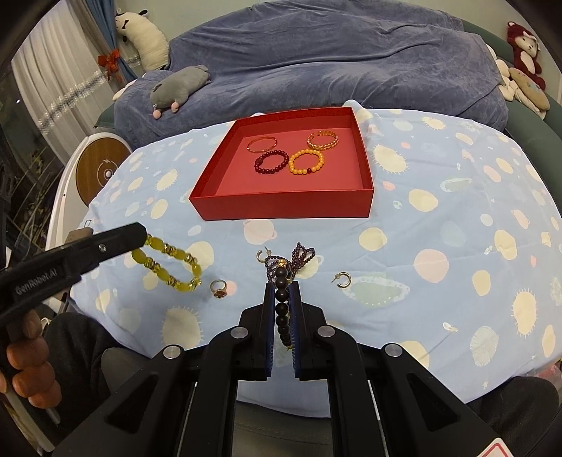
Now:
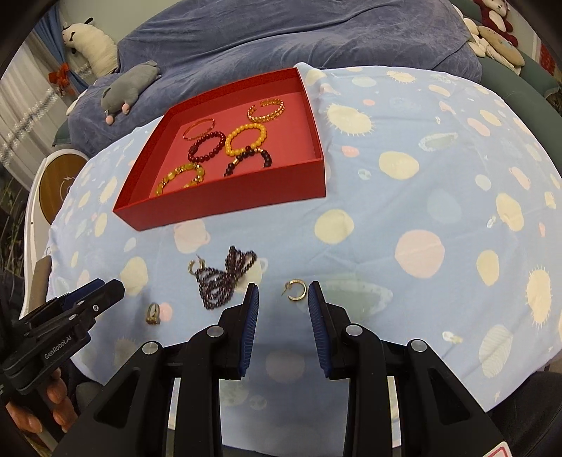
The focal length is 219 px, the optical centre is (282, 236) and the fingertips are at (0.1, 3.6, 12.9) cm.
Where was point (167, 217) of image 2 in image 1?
[238, 213]
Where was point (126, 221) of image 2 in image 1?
[197, 210]
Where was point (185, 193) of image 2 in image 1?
[257, 197]
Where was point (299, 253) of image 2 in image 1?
[346, 254]
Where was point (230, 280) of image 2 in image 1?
[294, 267]
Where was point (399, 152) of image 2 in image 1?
[424, 190]
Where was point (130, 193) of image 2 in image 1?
[202, 187]
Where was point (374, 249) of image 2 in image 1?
[399, 258]
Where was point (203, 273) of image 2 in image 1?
[270, 261]
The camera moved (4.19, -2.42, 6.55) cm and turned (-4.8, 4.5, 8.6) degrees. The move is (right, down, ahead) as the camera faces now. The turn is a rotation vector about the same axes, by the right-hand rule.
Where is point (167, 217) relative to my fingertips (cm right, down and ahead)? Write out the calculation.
Match in image 1: (238, 213)
Lens distortion: too large to triangulate
Estimated depth ≈ 21.9 cm
Right of the camera ≈ -12.8 cm
Down from the camera ≈ -2.1 cm
From the fingertips = (right, down, depth) - fingertips = (-12.8, -2.1, 21.9) - (0.1, 3.6, 12.9) = (-12.9, -5.7, 9.0) cm
If I closed now, would that point be between the fingertips? no
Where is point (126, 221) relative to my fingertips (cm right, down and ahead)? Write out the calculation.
Match in image 1: (197, 210)
Lens distortion: too large to triangulate
Estimated depth ≈ 21.8 cm
Right of the camera ≈ -19.1 cm
Down from the camera ≈ -1.9 cm
From the fingertips = (right, down, depth) - fingertips = (-19.1, -1.9, 21.8) - (0.1, 3.6, 12.9) = (-19.2, -5.5, 8.9) cm
If I closed now, would that point be between the fingertips? no
